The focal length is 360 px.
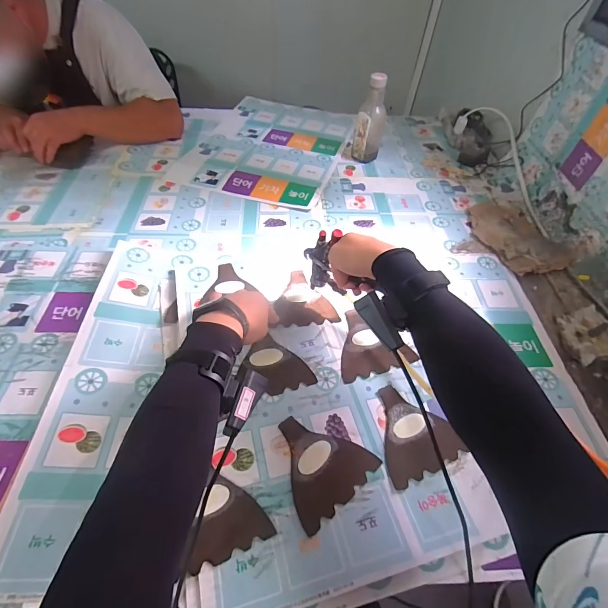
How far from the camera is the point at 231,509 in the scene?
0.42 m

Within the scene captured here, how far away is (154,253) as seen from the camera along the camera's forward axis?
67.6 cm

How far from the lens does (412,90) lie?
143.4cm

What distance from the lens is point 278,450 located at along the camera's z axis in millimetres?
464

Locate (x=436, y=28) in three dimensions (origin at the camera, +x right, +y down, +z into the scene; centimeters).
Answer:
(46.8, -97.5, 127.1)

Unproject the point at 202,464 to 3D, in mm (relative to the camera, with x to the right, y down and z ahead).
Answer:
(-91, 145, 322)

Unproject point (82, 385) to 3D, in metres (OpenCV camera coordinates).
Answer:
(-0.310, 0.114, 0.503)

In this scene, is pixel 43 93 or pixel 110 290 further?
pixel 43 93

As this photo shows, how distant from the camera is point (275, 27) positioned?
1363 mm

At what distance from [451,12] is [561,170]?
856mm

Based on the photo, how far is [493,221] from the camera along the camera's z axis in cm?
76.3

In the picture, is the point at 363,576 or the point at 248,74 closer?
the point at 363,576

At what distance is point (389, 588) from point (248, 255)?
54.1 cm

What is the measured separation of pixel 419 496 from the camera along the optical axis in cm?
43.9

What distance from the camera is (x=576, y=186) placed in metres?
0.70

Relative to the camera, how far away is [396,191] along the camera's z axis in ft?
2.77

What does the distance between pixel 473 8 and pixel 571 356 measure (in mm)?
1193

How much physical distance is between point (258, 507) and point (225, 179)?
0.69 metres

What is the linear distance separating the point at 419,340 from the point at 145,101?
0.90 meters

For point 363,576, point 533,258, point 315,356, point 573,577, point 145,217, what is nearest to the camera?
point 573,577

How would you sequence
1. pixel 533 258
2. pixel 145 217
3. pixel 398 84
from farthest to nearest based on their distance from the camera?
pixel 398 84, pixel 145 217, pixel 533 258

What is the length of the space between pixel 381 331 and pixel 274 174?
23.68 inches

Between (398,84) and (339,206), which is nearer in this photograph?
(339,206)
